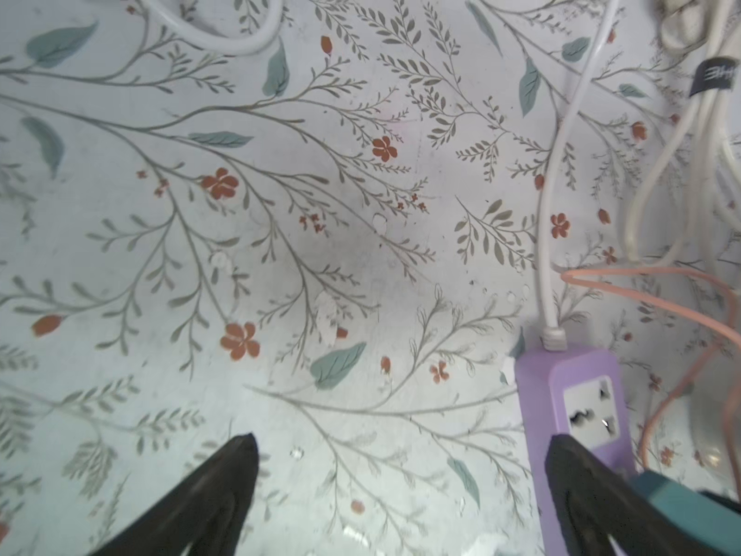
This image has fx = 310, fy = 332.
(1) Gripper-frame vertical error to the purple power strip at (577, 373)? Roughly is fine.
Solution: 0.03m down
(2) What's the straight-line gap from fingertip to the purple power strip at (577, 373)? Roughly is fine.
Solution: 0.12m
